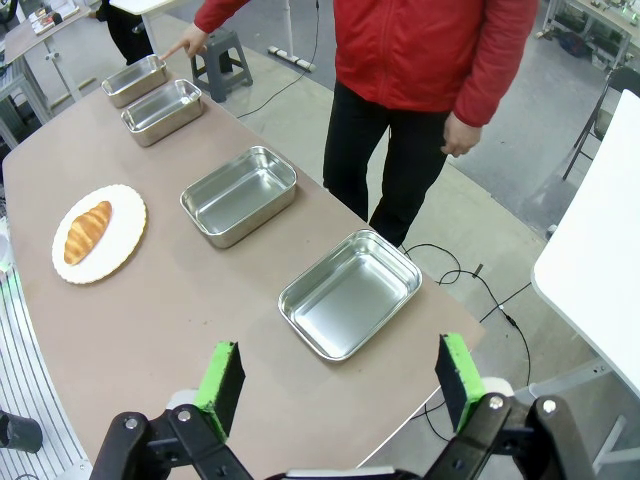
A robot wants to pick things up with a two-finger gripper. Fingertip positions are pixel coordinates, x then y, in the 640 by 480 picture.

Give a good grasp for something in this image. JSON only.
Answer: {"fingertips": [[366, 326], [381, 342]]}

